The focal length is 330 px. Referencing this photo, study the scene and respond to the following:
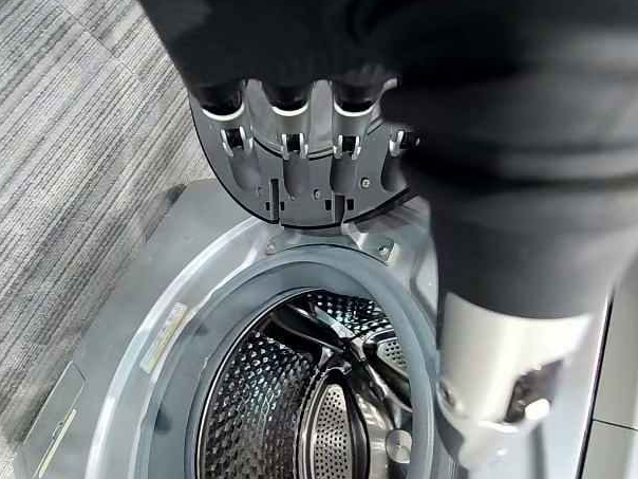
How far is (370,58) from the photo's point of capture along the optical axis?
0.07m

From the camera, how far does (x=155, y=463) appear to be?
33.4 centimetres

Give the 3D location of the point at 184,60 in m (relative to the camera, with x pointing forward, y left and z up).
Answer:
(0.085, 0.033, 0.043)

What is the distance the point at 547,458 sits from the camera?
17.1 centimetres

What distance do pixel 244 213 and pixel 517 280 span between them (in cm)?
42.1

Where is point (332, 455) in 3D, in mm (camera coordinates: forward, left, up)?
(653, -28, -447)

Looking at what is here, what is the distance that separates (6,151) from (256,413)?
58.6 centimetres

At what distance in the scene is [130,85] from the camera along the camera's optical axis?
1.967 ft

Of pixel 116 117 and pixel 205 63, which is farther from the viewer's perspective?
pixel 116 117

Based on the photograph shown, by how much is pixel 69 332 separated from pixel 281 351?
1.210 feet

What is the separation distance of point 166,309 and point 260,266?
0.14 meters

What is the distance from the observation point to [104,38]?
56.8 centimetres

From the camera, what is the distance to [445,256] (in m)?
0.07

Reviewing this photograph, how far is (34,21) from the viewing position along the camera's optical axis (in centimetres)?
50.0

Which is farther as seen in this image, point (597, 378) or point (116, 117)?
point (116, 117)

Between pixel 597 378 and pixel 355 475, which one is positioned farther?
pixel 355 475

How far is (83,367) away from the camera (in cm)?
47.0
